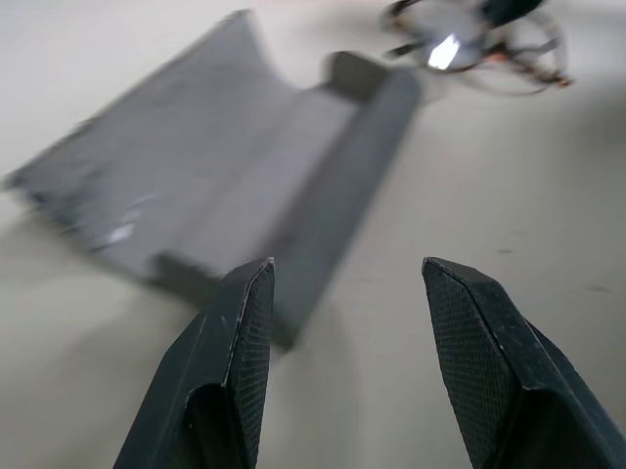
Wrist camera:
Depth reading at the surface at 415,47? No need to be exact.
Close to 25 centimeters.
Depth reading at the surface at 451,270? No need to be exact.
Close to 9 centimeters.
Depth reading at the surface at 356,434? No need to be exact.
Close to 11 centimeters.
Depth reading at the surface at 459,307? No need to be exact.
Close to 8 centimeters.
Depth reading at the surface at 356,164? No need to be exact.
Close to 16 centimeters.
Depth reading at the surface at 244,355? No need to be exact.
Close to 7 centimeters.
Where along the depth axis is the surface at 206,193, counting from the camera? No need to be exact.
Depth: 18 centimeters.
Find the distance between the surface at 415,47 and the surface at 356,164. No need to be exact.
Around 14 centimeters.
